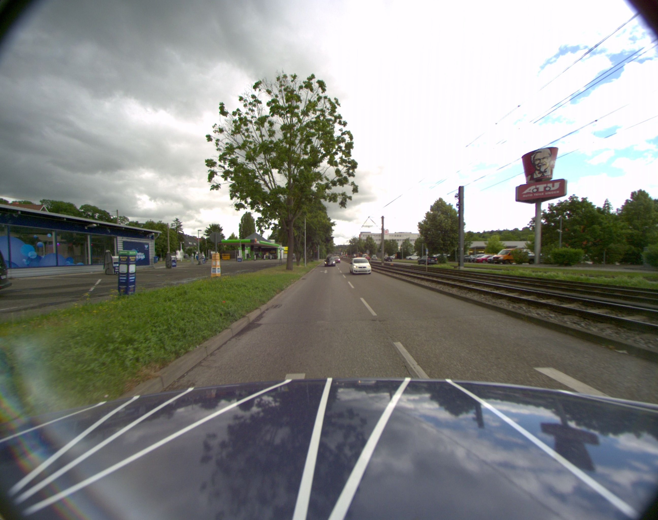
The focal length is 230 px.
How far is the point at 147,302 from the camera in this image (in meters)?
6.62

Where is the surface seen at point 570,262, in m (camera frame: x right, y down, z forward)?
(25.23, 0.01, 24.23)

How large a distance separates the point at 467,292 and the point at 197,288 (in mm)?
10313

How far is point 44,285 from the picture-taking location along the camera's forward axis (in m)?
12.3

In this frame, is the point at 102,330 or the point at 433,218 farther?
the point at 433,218

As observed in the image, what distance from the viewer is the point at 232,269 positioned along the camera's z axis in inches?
1038

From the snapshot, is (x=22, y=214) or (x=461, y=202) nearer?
(x=22, y=214)

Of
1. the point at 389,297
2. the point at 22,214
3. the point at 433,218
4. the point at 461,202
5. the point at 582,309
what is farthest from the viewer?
the point at 433,218

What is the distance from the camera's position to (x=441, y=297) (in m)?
9.15

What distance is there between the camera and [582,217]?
27.6m

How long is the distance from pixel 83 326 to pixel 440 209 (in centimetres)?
4473

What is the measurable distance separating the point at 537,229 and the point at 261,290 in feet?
120

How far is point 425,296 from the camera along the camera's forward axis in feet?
31.4

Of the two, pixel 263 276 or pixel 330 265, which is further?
pixel 330 265

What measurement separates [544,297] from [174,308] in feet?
39.1

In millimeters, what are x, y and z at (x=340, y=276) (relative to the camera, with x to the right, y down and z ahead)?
(939, 1226, 20561)

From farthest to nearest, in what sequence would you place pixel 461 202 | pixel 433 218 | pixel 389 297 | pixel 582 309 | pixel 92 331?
pixel 433 218
pixel 461 202
pixel 389 297
pixel 582 309
pixel 92 331

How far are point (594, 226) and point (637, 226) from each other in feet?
34.3

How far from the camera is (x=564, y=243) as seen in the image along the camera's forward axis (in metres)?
28.5

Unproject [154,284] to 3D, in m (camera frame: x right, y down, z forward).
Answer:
(-10.03, 1.25, 13.20)

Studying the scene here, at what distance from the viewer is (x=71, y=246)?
61.4 feet

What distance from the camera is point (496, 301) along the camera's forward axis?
763cm

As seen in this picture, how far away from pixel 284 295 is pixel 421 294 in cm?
609
